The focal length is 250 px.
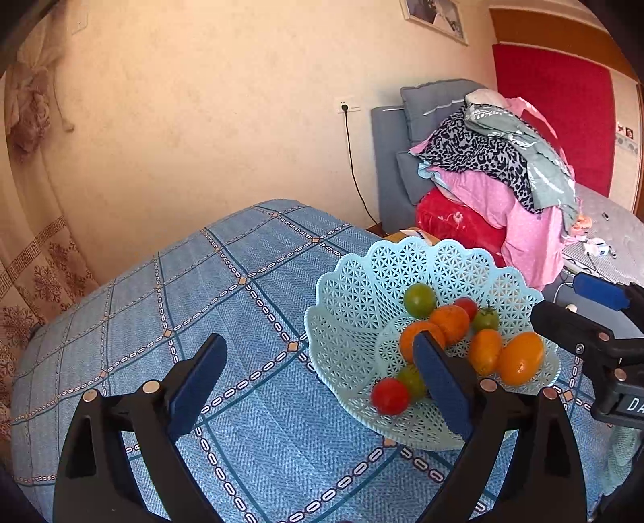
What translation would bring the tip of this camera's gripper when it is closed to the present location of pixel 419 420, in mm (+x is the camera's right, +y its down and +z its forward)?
(66, 67, 1)

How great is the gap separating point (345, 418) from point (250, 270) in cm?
23.3

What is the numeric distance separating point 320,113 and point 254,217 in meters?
0.960

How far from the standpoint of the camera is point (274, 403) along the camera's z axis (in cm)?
18.9

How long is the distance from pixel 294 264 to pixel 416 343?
9.78 inches

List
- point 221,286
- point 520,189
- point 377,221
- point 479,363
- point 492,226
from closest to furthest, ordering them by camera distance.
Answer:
point 479,363
point 221,286
point 520,189
point 492,226
point 377,221

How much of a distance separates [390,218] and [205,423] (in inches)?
62.61

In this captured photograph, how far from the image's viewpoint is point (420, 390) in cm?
14.7

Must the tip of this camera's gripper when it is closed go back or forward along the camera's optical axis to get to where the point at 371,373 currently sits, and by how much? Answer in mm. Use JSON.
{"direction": "forward", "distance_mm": 56}

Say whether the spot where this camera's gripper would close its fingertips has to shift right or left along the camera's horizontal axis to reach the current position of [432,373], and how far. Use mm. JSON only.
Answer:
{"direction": "right", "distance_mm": 45}

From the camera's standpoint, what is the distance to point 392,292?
0.813ft

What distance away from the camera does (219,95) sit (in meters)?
0.838

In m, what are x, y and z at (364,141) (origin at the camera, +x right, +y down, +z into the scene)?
(0.271, -0.749, 1.342)

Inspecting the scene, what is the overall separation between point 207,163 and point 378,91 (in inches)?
41.97

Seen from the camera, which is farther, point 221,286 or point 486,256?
point 221,286

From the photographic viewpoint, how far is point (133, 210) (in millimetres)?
849

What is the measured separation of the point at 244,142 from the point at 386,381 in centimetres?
114.8

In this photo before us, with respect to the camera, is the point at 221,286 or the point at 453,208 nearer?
the point at 221,286

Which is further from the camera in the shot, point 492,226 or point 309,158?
point 309,158

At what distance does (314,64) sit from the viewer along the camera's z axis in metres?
0.950

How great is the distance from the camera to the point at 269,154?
3.607 feet

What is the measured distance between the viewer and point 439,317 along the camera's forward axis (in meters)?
0.184

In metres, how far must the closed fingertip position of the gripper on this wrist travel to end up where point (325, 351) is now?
0.048

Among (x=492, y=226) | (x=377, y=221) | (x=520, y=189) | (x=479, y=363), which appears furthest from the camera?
(x=377, y=221)

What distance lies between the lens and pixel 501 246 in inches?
36.49

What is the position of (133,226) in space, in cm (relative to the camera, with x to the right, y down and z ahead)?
(-83.7, -17.8, 87.2)

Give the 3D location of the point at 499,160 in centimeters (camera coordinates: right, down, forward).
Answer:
(81.3, -48.1, 82.9)
